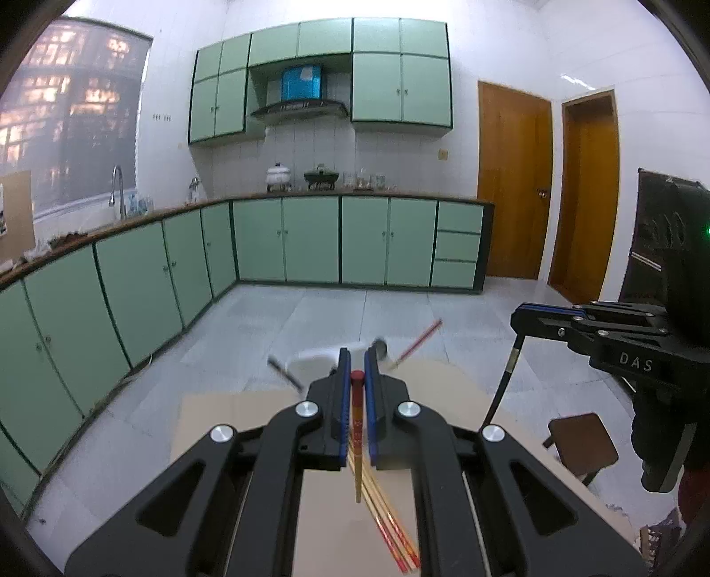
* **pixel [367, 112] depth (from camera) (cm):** 176.3
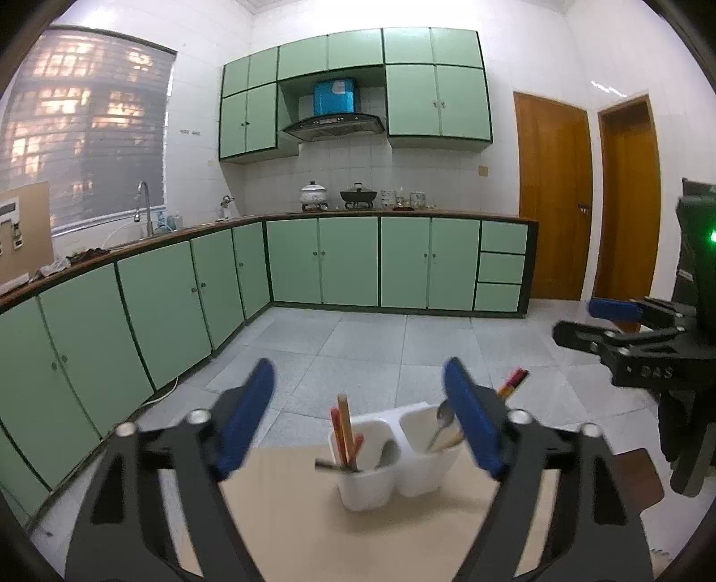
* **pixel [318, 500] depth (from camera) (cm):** 29.2
